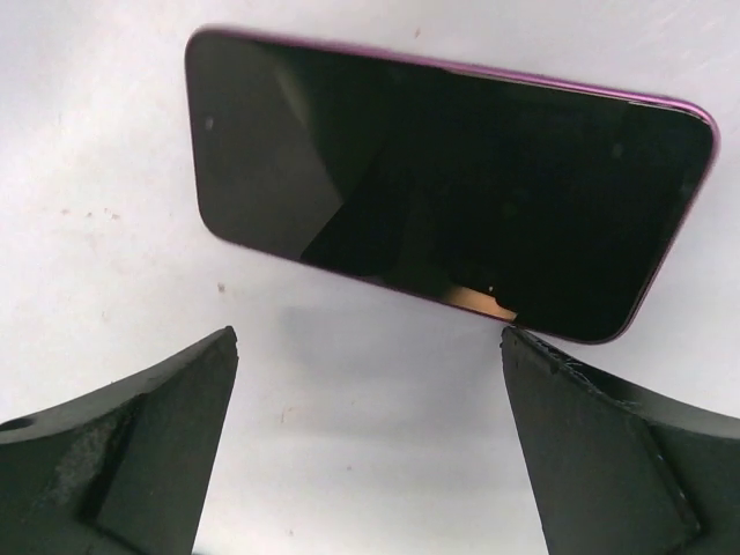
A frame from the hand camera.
1. What is the separation between the fingertips and the phone seen at x=520, y=199? Use a full sentence.
Measured from the fingertips, the phone seen at x=520, y=199 is 2.5 inches away.
